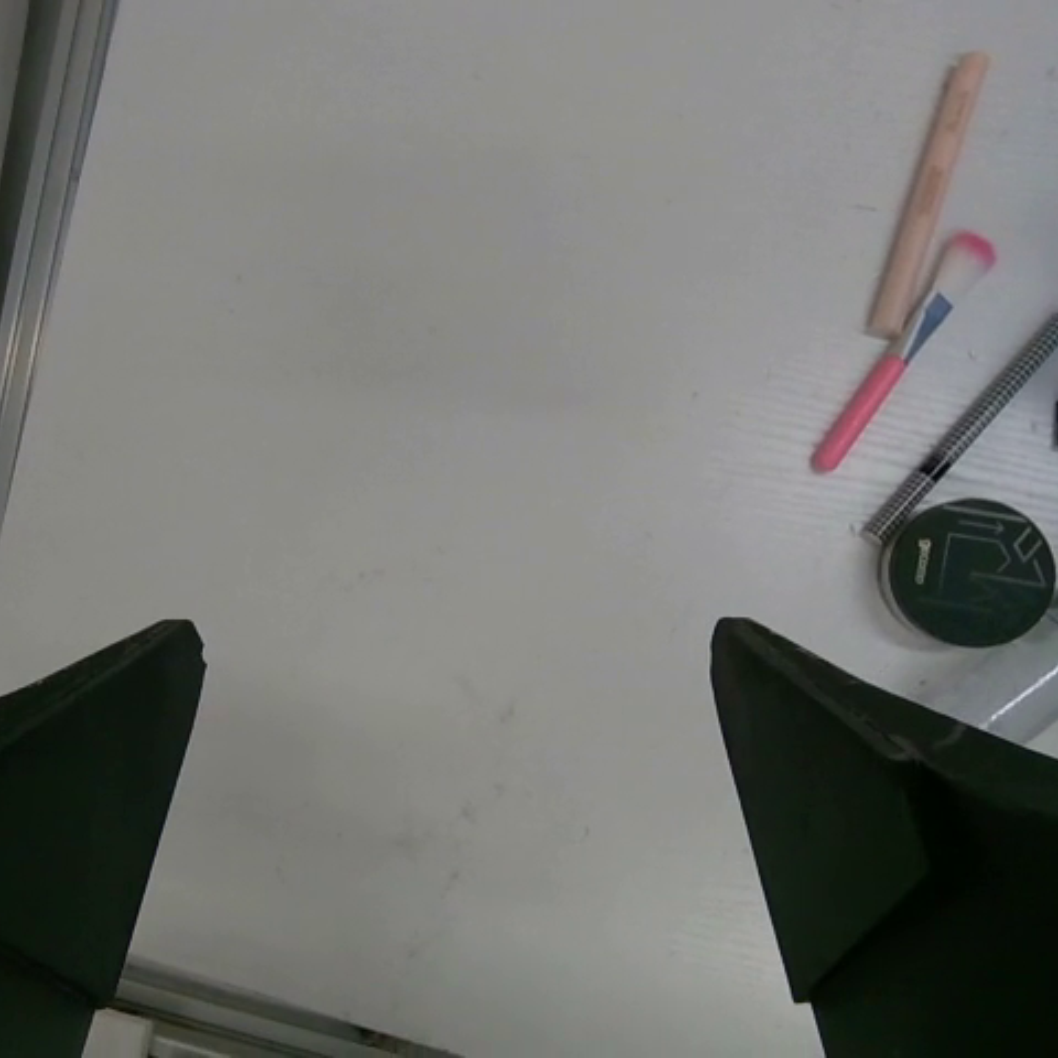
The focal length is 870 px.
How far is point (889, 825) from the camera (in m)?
0.085
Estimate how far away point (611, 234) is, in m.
0.410
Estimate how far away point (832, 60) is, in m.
0.398
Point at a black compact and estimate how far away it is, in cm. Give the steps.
Position in the image: (964, 578)
Edge pixels: (880, 573), (1054, 573)
Apparent size = 1054 - 880 = 174 px
Actual size ~ 6.7 cm
Depth = focal length * actual size / apparent size = 870 * 6.7 / 174 = 33.5 cm
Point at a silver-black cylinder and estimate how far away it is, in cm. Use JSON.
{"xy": [1050, 673], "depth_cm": 34.3}
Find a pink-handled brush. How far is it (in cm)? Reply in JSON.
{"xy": [895, 364], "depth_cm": 38.0}
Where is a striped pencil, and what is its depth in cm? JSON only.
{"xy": [973, 419], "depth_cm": 37.4}
